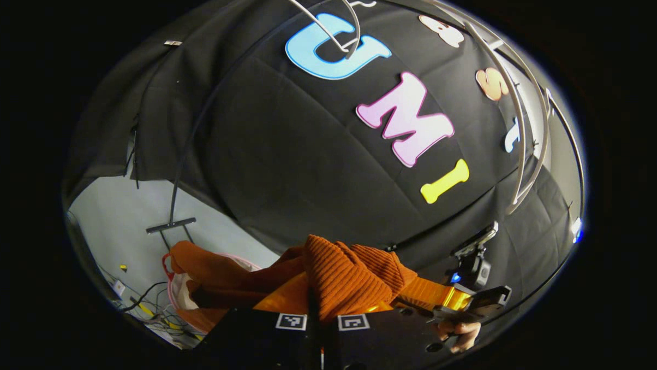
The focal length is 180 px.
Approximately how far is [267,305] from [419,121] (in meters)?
0.719

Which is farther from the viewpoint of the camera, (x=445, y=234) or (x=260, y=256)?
(x=260, y=256)

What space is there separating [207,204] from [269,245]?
50.9 centimetres

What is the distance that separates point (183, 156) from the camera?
1.300 ft

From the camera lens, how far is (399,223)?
0.853m

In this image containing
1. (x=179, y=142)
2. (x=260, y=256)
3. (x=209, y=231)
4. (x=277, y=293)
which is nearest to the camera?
(x=277, y=293)

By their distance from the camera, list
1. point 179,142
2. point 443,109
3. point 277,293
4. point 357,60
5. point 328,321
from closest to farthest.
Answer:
point 328,321
point 277,293
point 357,60
point 443,109
point 179,142

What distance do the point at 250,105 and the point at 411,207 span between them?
0.880 meters

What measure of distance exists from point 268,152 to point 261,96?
0.260 m

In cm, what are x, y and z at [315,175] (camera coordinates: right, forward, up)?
(-5.3, 72.0, 4.4)

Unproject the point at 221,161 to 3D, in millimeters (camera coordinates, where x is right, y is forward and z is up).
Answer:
(-501, 702, 129)

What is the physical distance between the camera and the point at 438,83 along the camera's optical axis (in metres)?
0.464

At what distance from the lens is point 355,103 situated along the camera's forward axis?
0.545 m

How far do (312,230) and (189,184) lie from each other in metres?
0.795

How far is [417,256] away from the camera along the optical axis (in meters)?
0.897

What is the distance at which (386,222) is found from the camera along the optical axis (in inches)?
33.41

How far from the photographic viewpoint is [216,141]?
2.109 feet

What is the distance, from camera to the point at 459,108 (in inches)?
20.10

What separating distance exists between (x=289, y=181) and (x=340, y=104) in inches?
16.23

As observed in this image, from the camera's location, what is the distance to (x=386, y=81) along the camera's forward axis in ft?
1.599

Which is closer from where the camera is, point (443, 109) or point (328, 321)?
point (328, 321)

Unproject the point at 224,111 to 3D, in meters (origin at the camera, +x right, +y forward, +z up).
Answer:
(-0.420, 0.562, 0.343)

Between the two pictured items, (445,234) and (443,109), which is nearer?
(443,109)
